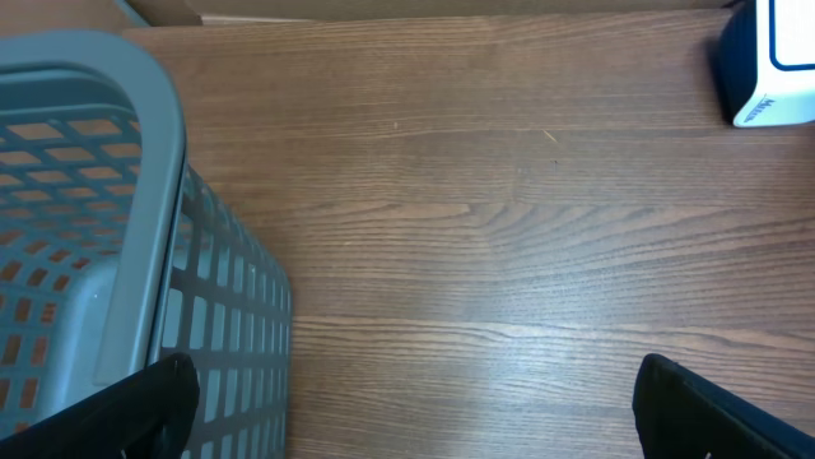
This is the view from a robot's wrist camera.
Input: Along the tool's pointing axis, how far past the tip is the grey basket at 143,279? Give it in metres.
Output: 0.055
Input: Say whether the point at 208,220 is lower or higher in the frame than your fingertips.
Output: higher
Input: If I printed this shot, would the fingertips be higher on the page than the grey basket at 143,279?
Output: no
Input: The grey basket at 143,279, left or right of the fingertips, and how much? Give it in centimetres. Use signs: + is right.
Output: -9.6
